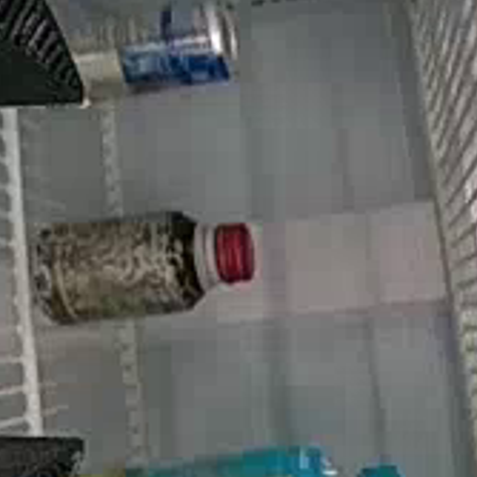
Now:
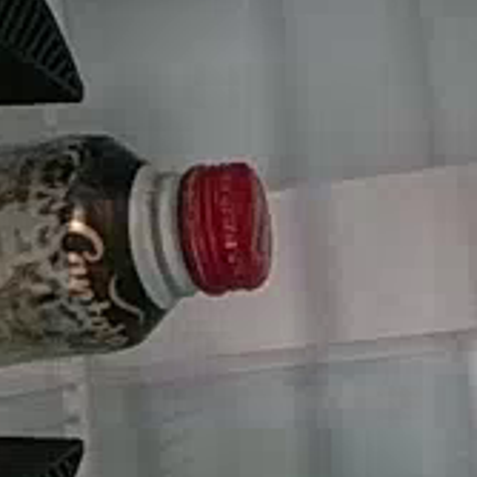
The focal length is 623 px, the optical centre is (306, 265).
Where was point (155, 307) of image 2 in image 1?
[202, 290]
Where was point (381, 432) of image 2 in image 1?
[317, 370]
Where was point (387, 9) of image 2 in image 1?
[319, 112]
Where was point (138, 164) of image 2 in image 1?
[194, 223]
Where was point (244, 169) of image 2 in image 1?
[244, 227]
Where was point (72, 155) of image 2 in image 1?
[168, 222]
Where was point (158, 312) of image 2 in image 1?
[202, 293]
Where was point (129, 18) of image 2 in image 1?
[158, 113]
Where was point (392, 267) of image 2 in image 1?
[323, 270]
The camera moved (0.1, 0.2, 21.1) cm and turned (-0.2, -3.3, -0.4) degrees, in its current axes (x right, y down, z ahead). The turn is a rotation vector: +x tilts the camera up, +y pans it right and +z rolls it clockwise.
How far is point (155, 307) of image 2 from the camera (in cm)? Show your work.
Same point in image 1: (202, 290)
Lens distortion: small
Corrected for the turn = (202, 290) rotated by (0.2, 3.3, 0.4) degrees = (238, 287)
Shift in x = 238 - 155 = 83 px
Pixels from centre = 238 - 306 = -68 px
Depth = (focal length * move right - pixels from centre * move ahead) / shift = (623 * 0.1 - (-68) * 21.1) / 83 = (62.3 - (-1434.8)) / 83 = 1497.1 / 83 = 18.0 cm
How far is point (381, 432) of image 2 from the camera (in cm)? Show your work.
Same point in image 1: (317, 370)
Lens distortion: small
Corrected for the turn = (317, 370) rotated by (0.2, 3.3, 0.4) degrees = (352, 368)
Shift in y = 368 - 432 = -64 px
Pixels from centre = 368 - 265 = 103 px
Depth = (focal length * move down - pixels from centre * move ahead) / shift = (623 * 0.2 - 103 * 21.1) / (-64) = (124.6 - 2173.3) / (-64) = -2048.7 / (-64) = 32.0 cm
